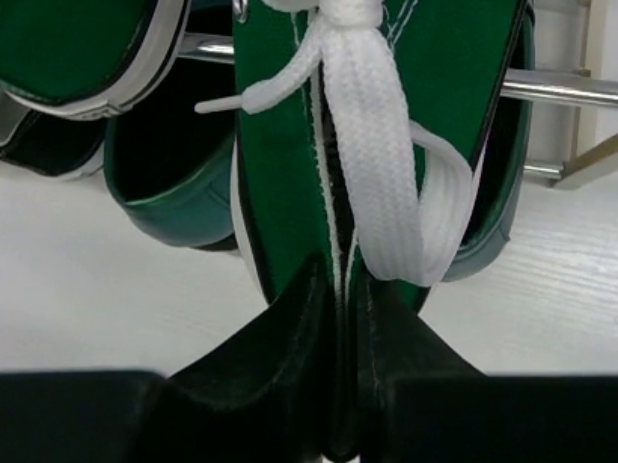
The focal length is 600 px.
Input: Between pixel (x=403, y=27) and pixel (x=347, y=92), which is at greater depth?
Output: Pixel (x=403, y=27)
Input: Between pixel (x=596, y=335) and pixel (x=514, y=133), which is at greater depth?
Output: Pixel (x=596, y=335)
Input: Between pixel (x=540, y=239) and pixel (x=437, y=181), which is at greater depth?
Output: Pixel (x=540, y=239)
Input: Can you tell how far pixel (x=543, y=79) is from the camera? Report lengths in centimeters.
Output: ~19.4 cm
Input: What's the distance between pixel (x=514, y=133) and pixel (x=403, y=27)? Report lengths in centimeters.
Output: ~14.8 cm
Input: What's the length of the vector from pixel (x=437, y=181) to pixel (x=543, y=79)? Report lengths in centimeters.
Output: ~8.8 cm
